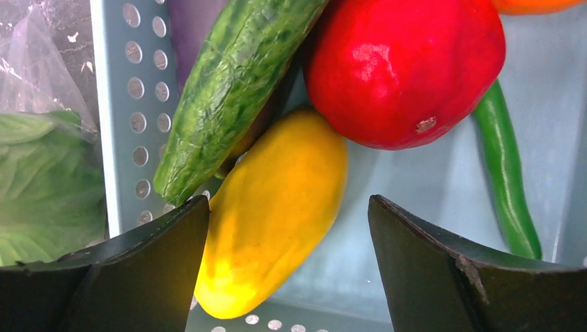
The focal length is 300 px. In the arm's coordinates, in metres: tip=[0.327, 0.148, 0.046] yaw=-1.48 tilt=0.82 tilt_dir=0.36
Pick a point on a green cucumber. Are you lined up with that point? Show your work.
Green cucumber: pixel (229, 90)
Where the gripper would land if lowered straight down: (288, 200)
Error right in the picture ≈ -0.008 m
Error up in the picture ≈ 0.048 m
Picture right, in the arm's axes = (cos(yaw), sin(yaw)) = (cos(-1.48), sin(-1.48)) = (0.091, -0.996)
Picture up, in the arm's axes = (-sin(yaw), cos(yaw)) = (0.996, 0.091)
Move = error right * picture right + error up * picture up = -0.008 * (0.091, -0.996) + 0.048 * (0.996, 0.091) = (0.047, 0.012) m
Target = tip + move = (0.327, 0.148) + (0.047, 0.012) = (0.374, 0.160) m
Length of the move = sqrt(0.047^2 + 0.012^2) = 0.049 m
Lined up (within 0.02 m)? 0.049 >= 0.02, so no
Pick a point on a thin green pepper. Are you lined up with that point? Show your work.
Thin green pepper: pixel (509, 187)
Where the gripper would land if lowered straight down: (288, 200)
Error right in the picture ≈ 0.104 m
Error up in the picture ≈ 0.008 m
Picture right, in the arm's axes = (cos(yaw), sin(yaw)) = (cos(-1.48), sin(-1.48)) = (0.091, -0.996)
Picture up, in the arm's axes = (-sin(yaw), cos(yaw)) = (0.996, 0.091)
Move = error right * picture right + error up * picture up = 0.104 * (0.091, -0.996) + 0.008 * (0.996, 0.091) = (0.017, -0.103) m
Target = tip + move = (0.327, 0.148) + (0.017, -0.103) = (0.344, 0.045) m
Length of the move = sqrt(0.017^2 + (-0.103)^2) = 0.104 m
Lined up (within 0.02 m)? 0.104 >= 0.02, so no
